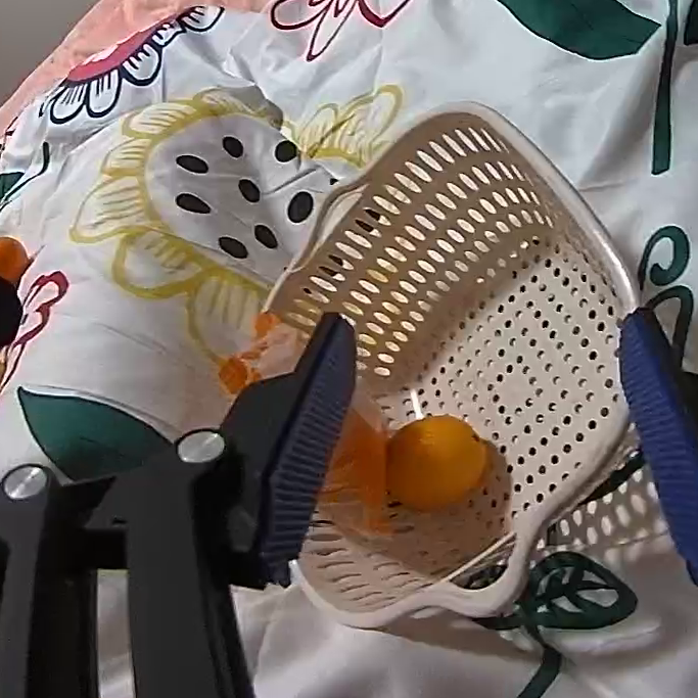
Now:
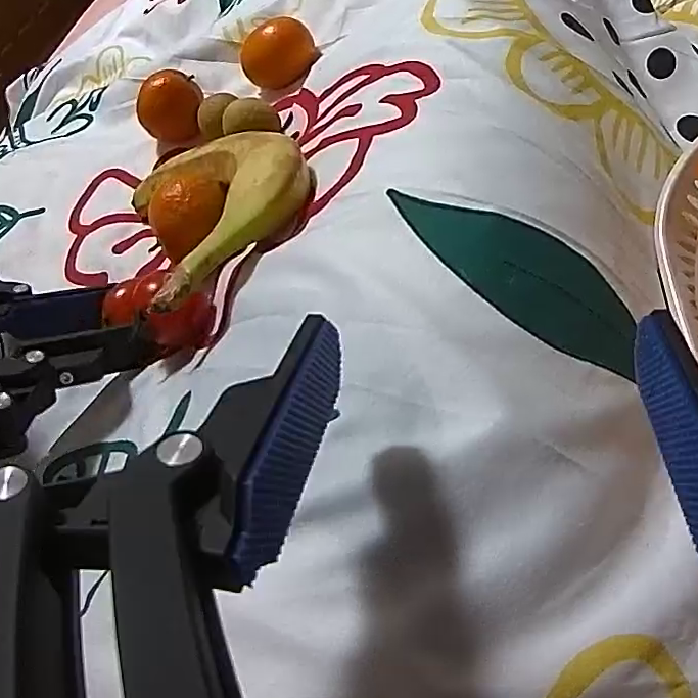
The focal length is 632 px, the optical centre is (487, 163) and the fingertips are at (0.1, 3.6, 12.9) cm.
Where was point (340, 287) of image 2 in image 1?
out of view
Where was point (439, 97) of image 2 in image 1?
[64, 302]
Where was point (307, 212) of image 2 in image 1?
out of view
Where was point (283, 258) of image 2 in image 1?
out of view
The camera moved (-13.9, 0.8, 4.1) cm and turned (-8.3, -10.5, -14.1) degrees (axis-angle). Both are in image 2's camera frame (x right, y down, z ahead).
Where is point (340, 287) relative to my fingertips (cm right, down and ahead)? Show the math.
In image 1: out of view, so can't triangulate
Depth ≈ 17.4 cm
Right of the camera ≈ -4.2 cm
Down from the camera ≈ 3.5 cm
From the fingertips = (right, down, depth) - fingertips = (-4.2, 3.5, 17.4) - (0.1, 3.6, 12.9) = (-4.3, -0.1, 4.5) cm
Between the fingers? no
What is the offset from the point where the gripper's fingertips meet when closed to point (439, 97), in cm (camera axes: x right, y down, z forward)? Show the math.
In image 1: (64, 302)
Lens distortion: too large to triangulate
Depth ≈ 23.8 cm
Right of the camera = (x - centre x) * depth / focal length = (439 - 487) * 23.8 / 632 = -1.8 cm
Down from the camera = (y - centre y) * depth / focal length = (97 - 163) * 23.8 / 632 = -2.5 cm
From the fingertips = (right, down, depth) - fingertips = (-1.8, -2.5, 23.8) - (0.1, 3.6, 12.9) = (-1.9, -6.1, 10.9) cm
Between the fingers? no
